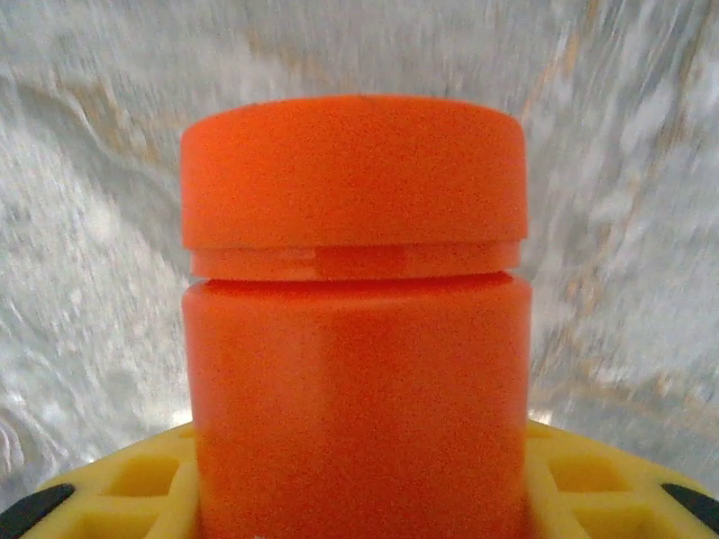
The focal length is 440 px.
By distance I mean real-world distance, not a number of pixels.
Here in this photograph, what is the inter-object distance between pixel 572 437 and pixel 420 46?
0.10 meters

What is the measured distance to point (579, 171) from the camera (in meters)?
0.12

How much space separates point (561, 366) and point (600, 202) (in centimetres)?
4.9

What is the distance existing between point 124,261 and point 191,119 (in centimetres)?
4.9

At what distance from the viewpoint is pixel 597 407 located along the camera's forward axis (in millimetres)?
132

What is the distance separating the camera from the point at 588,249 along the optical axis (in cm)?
12.1

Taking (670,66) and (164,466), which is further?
(670,66)

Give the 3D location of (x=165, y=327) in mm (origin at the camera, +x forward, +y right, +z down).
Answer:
(140, -63, 18)

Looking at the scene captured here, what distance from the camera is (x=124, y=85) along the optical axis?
0.398 ft

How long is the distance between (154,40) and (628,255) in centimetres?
14.2

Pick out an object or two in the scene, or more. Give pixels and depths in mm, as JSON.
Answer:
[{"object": "orange bottle", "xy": [354, 337], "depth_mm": 44}]

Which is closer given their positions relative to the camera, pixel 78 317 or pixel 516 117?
pixel 516 117

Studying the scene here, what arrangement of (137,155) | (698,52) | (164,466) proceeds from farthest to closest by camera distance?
(137,155) > (698,52) > (164,466)

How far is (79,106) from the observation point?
4.89 inches

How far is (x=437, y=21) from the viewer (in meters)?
0.11

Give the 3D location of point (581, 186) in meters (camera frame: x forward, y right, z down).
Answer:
(0.116, 0.059, -0.022)

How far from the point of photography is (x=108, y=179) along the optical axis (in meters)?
0.13

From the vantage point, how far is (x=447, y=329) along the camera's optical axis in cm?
4.6
